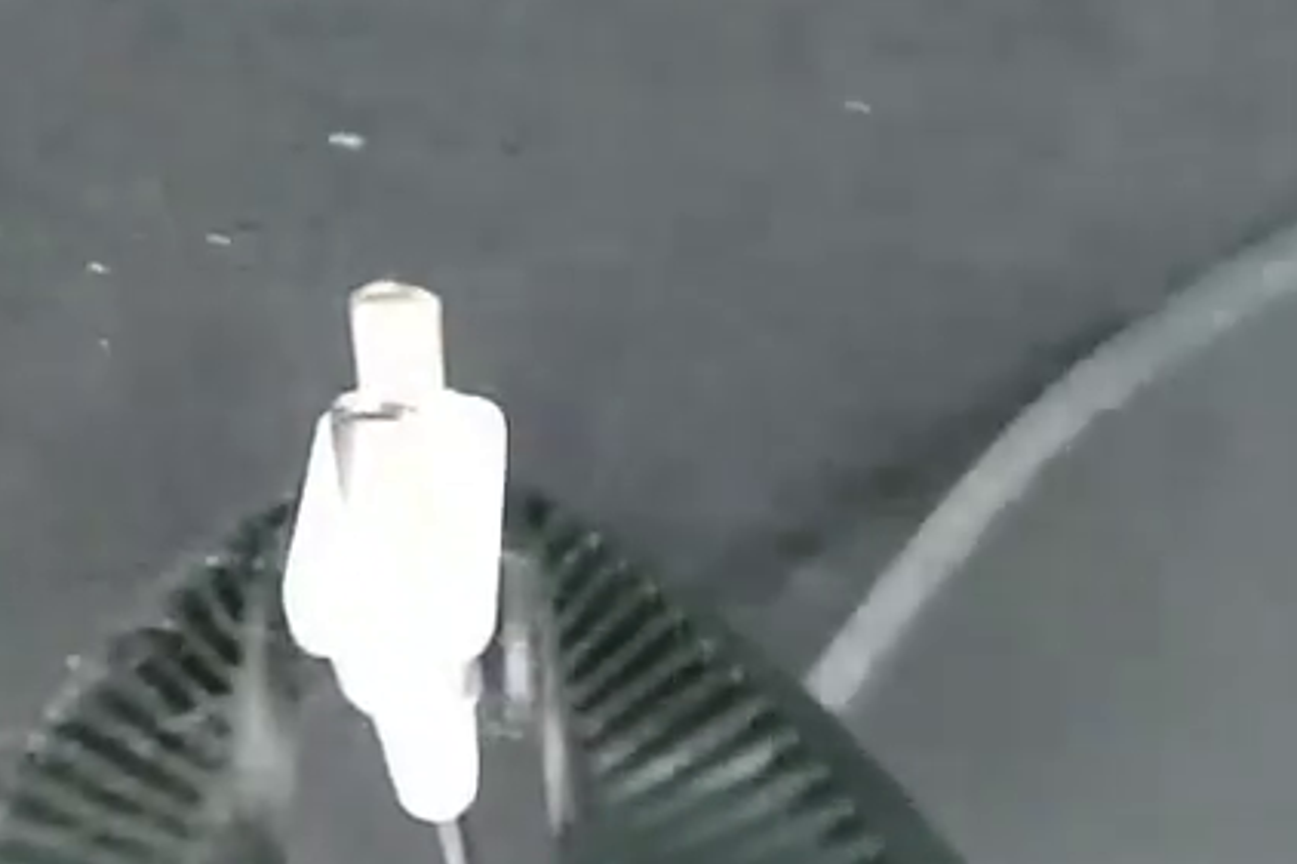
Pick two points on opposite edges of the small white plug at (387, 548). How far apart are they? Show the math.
Real size ≈ 1.7 cm
Opposite edges: (294, 538), (499, 562)
Size in pixels = sqrt((499 - 294)^2 + (562 - 538)^2) = 206 px
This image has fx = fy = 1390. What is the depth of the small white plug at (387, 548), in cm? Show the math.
Depth = focal length * real size / size in pixels = 1390 * 1.7 / 206 = 11.5 cm
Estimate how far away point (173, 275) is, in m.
0.150
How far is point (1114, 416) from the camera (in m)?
0.160
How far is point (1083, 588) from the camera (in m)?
0.171
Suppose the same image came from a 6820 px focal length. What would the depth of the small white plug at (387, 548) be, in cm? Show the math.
Depth = focal length * real size / size in pixels = 6820 * 1.7 / 206 = 56.3 cm
